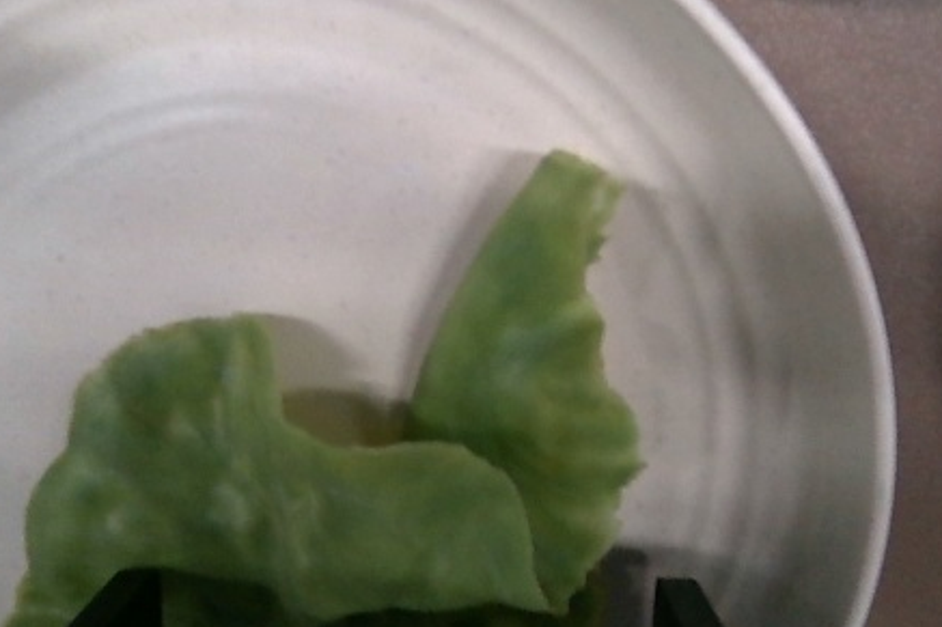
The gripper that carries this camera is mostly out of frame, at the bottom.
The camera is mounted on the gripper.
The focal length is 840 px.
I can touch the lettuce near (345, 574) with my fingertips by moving 7 millimetres to the left, 26 millimetres up and 40 millimetres back.
